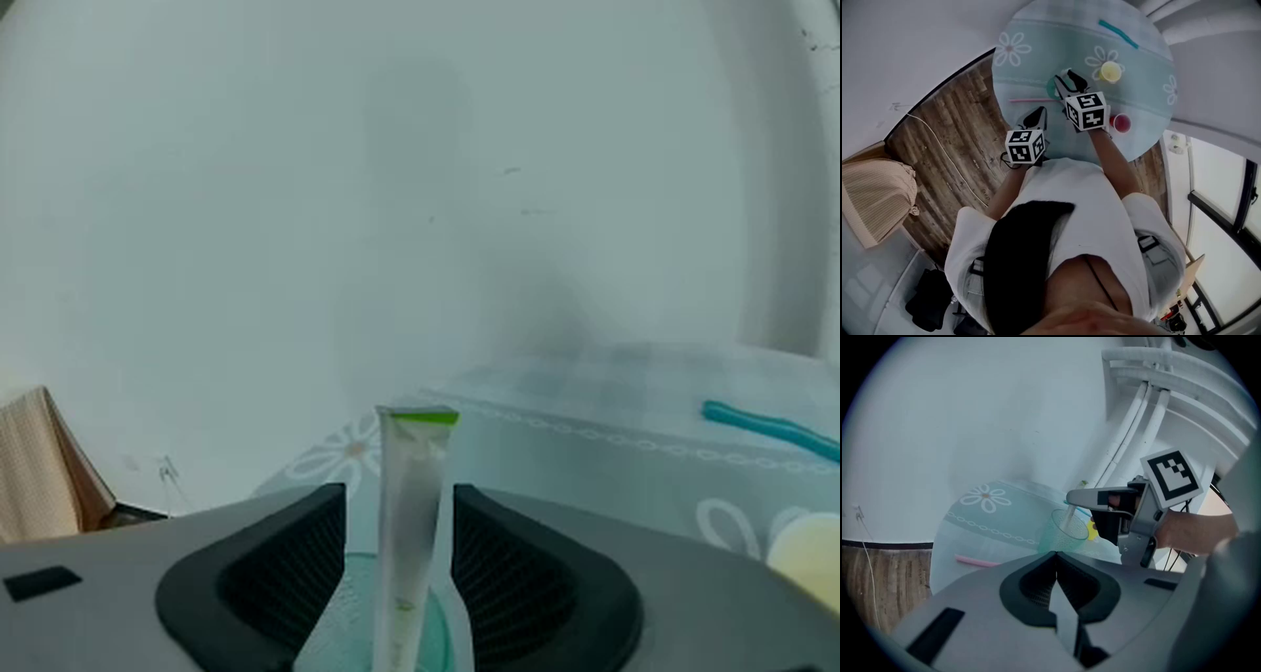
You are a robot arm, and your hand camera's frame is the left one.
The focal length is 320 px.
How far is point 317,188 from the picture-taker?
559 millimetres

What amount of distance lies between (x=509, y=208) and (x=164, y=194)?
0.771m

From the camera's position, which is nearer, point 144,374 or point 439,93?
point 439,93

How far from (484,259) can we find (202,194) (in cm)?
62.1

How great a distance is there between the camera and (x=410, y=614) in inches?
4.32

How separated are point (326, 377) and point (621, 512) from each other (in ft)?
1.977

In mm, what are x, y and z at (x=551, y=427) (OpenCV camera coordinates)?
(136, 94, 311)

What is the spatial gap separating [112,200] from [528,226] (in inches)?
40.52

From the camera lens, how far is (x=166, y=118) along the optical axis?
0.520 m

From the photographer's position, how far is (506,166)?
51.7cm

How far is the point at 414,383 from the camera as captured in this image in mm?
660

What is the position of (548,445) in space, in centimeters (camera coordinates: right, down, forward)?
(12.4, 10.5, 28.6)

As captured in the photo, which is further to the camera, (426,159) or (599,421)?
(426,159)

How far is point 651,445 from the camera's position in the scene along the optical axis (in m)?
0.249

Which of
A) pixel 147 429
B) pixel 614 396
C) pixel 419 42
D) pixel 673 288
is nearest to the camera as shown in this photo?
pixel 614 396

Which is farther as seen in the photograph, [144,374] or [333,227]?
[144,374]

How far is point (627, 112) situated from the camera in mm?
452

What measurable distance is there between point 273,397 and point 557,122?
836mm

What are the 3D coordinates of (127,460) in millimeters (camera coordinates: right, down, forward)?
(-1164, 511, 933)

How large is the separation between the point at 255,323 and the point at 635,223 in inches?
31.76

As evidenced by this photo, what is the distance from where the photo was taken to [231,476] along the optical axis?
0.838 meters

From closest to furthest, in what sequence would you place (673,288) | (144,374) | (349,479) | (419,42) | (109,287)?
1. (349,479)
2. (419,42)
3. (673,288)
4. (109,287)
5. (144,374)

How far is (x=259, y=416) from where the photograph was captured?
0.747m
